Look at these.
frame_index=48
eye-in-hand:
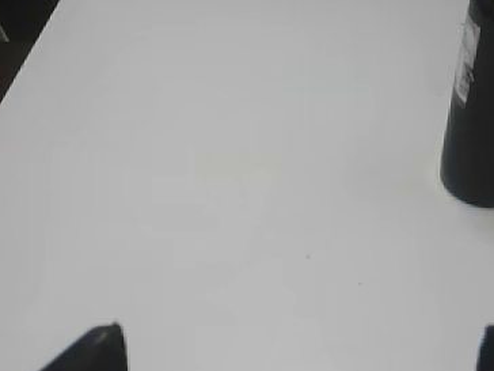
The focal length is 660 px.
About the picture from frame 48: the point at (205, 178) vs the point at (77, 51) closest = point at (205, 178)
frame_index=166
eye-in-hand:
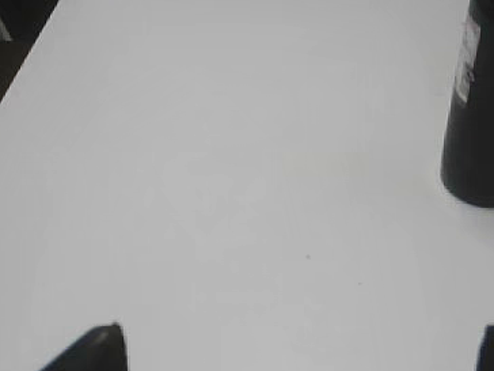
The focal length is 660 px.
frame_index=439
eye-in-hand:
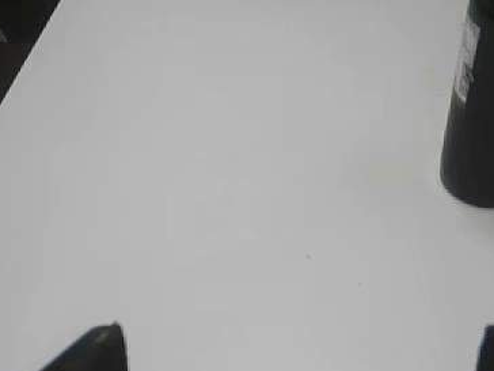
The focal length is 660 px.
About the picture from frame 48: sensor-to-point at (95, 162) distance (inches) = 19.0
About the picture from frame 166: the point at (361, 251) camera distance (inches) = 16.0
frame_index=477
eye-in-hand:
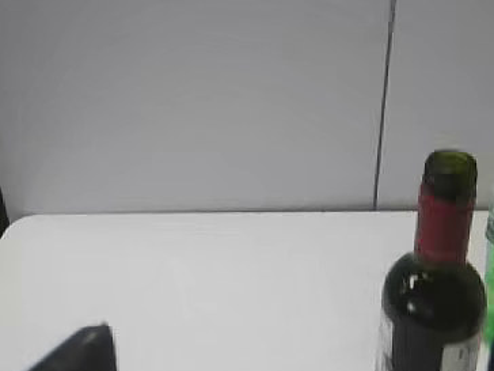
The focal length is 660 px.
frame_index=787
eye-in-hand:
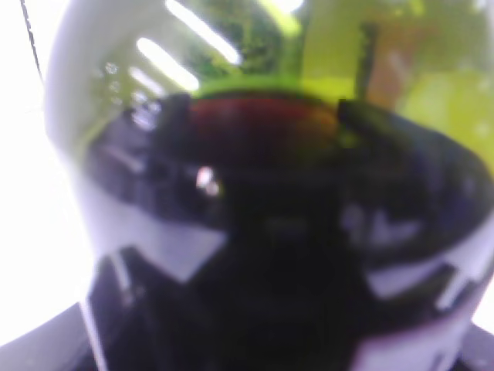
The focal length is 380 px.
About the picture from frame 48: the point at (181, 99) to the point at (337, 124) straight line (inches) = 4.9
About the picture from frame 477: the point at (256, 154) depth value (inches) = 26.9
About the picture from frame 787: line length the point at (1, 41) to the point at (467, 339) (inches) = 15.7
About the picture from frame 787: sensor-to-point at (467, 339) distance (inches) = 2.9
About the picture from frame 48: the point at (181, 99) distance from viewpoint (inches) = 20.6
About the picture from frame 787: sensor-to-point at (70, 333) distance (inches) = 2.9
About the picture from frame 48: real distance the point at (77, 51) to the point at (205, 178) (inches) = 7.8
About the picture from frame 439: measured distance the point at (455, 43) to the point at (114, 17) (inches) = 11.8
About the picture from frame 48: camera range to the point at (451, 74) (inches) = 20.5
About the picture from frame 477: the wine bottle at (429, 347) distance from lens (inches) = 14.1
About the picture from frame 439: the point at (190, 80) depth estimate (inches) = 21.3
